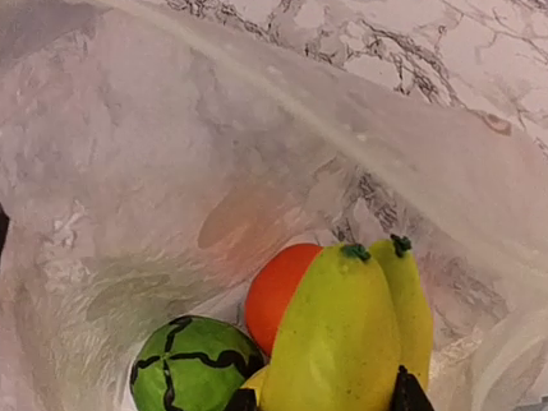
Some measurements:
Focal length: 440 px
Estimate the distance from the camera to the spot at pixel [376, 272].
8.4 centimetres
How far from the camera would you say the spot at pixel [309, 403] is?
7.6 centimetres
What is the distance between the camera and the spot at pixel [293, 361]?
8.0 centimetres
Give me the depth of the spot at pixel [526, 185].
31.0 centimetres
distance camera the spot at pixel [257, 26]
42.4 centimetres
From the camera, how far is the spot at pixel [302, 179]?
33.3 centimetres
I need to know if the spot at pixel [382, 393] is closer than 3 centimetres to the camera. Answer yes or no.
no
